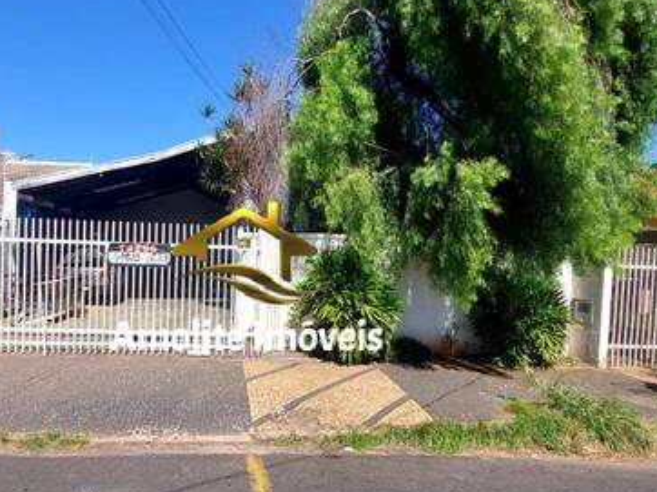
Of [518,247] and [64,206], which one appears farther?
[64,206]

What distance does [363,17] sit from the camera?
820 cm

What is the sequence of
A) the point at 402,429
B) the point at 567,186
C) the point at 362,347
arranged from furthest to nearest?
1. the point at 362,347
2. the point at 567,186
3. the point at 402,429

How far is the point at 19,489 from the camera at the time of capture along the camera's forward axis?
4200 mm

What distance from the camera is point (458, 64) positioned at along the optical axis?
25.5 feet

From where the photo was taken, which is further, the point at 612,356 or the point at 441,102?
the point at 612,356

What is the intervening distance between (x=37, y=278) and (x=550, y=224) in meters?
6.87

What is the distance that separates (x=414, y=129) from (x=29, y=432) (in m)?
5.85

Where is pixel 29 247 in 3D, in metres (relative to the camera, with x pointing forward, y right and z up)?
(8.68, -4.31, -0.02)

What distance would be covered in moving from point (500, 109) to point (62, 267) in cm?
626

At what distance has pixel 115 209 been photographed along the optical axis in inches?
896

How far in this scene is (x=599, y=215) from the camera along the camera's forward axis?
7445mm

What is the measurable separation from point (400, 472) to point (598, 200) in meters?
4.02

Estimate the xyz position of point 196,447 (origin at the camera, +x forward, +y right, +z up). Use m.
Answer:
(5.44, -1.17, -1.79)

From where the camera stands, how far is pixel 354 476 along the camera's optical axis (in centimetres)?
492

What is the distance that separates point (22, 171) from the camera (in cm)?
1793

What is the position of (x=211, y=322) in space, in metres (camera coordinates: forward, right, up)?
(9.04, -1.71, -1.11)

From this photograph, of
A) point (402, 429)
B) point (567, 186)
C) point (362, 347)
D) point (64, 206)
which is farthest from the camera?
point (64, 206)

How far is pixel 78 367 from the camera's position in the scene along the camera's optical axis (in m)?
7.66

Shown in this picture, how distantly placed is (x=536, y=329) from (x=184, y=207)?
16.6 m

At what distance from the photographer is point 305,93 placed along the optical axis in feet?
26.3

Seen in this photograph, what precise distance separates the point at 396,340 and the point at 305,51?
4.27 metres

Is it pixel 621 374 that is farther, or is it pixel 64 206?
pixel 64 206
